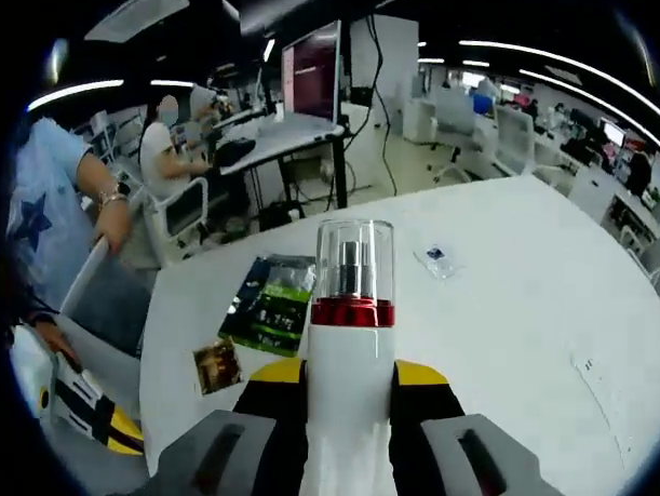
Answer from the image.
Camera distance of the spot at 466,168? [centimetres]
It's roughly 190.3cm from the lens.
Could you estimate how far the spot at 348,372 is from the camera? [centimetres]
Around 7.9cm.
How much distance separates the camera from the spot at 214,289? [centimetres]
I'd say 32.1cm.
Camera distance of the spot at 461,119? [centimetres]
About 177.9cm.
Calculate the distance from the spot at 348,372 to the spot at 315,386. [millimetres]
16mm
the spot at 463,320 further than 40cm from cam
no
